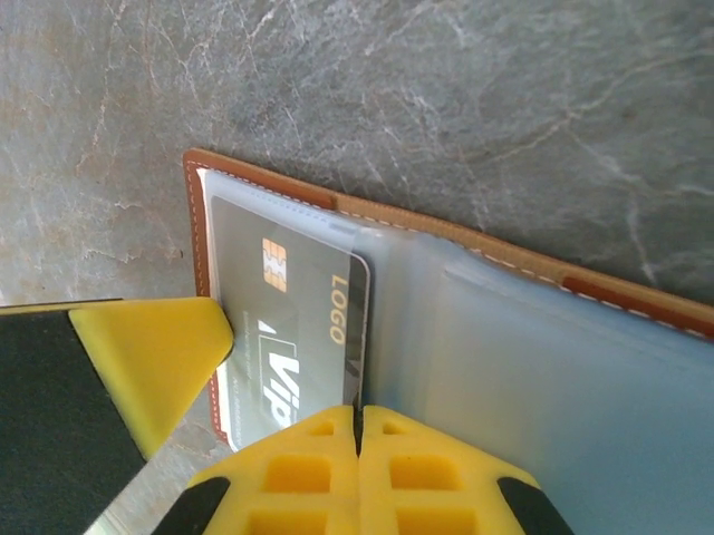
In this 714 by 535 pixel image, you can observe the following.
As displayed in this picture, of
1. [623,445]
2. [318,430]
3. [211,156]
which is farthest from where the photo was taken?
[211,156]

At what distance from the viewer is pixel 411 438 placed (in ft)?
0.249

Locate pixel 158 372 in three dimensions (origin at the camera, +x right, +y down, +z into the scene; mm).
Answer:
(-45, 24, 97)

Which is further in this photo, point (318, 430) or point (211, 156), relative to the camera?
point (211, 156)

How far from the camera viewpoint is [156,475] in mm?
267

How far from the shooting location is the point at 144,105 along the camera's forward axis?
12.8 centimetres

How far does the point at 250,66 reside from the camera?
93 millimetres

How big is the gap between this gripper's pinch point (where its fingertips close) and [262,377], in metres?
0.035

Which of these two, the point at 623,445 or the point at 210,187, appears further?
the point at 210,187

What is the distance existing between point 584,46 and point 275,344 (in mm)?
86

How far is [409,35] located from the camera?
0.223 ft

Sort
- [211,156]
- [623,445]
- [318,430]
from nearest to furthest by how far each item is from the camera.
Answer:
[623,445], [318,430], [211,156]

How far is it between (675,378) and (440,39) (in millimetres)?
56

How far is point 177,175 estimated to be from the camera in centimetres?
12.8

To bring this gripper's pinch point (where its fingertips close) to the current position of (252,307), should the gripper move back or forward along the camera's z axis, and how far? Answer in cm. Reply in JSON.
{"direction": "forward", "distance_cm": 1.8}

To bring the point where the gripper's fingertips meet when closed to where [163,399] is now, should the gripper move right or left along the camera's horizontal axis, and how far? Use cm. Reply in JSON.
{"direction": "left", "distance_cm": 4.4}

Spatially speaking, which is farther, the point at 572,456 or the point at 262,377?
the point at 262,377

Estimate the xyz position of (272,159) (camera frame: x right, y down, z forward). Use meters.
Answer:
(-0.020, -0.024, 0.099)

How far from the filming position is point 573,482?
64 mm

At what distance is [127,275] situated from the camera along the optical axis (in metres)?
0.183

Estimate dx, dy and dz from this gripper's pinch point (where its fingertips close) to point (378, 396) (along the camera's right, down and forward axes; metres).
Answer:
(0.003, -0.009, -0.006)

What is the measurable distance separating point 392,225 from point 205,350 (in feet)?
0.203

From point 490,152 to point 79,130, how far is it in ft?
0.543

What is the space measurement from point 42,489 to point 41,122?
0.171 m

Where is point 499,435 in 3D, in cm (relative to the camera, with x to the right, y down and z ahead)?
(2.2, 2.8, 7.1)

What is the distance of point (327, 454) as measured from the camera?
7.1 cm

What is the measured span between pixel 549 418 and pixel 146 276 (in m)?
0.155
